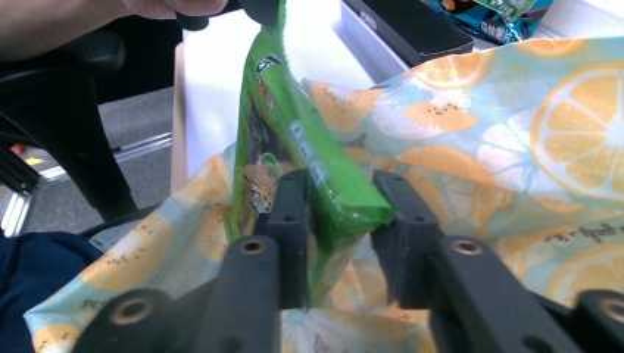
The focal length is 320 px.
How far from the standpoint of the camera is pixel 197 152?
0.309 meters

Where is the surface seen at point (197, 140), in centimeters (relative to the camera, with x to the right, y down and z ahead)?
(-11.3, -3.7, 32.0)

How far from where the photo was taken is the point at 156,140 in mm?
1415

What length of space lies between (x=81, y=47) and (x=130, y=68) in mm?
1150

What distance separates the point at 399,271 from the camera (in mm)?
79

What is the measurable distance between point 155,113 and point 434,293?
1702 mm

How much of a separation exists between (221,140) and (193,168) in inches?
1.56

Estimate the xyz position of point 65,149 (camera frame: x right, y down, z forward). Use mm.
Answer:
(-338, -38, 436)

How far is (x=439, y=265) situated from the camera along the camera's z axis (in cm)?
6.9

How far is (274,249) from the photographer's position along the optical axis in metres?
0.069

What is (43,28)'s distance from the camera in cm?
31.6

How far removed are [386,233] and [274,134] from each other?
71 mm

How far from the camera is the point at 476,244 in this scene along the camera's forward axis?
0.238 feet

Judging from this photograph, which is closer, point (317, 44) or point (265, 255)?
point (265, 255)

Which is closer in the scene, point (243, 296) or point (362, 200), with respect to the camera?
point (243, 296)

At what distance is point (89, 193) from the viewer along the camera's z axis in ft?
1.649

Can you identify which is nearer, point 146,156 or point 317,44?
point 317,44
